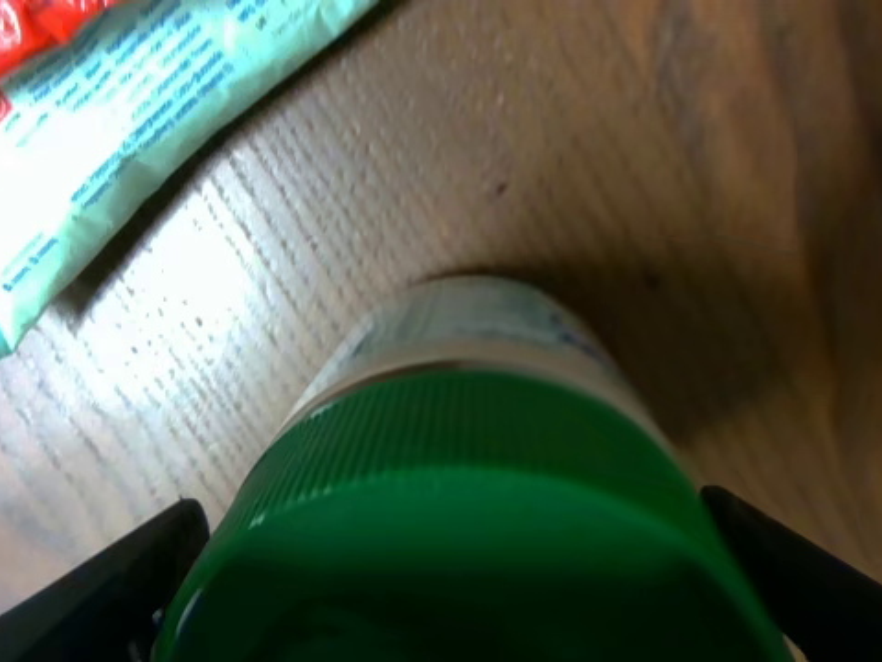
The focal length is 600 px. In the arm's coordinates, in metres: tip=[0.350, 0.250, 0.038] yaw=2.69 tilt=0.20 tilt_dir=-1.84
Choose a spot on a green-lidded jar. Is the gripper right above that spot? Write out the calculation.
Green-lidded jar: pixel (467, 523)
Spot straight below the gripper: (447, 429)
Offset right in the image ≈ 0.005 m
Offset up in the image ≈ 0.025 m (measured in the arm's xy plane; from this camera angle, the point appears below the landing spot)
Image right, in the arm's axes = (cos(yaw), sin(yaw)) = (cos(2.69), sin(2.69)) = (-0.900, 0.436)
Image up, in the arm's axes = (-sin(yaw), cos(yaw)) = (-0.436, -0.900)
Move = offset right × image right + offset up × image up = 0.005 × (-0.900, 0.436) + 0.025 × (-0.436, -0.900) = (-0.015, -0.020) m
New position = tip + move = (0.350, 0.250) + (-0.015, -0.020) = (0.335, 0.230) m
Distance to move = √((-0.015)² + (-0.020)²) = 0.025 m
Lined up (within 0.02 m)? 0.025 ≥ 0.02, so no
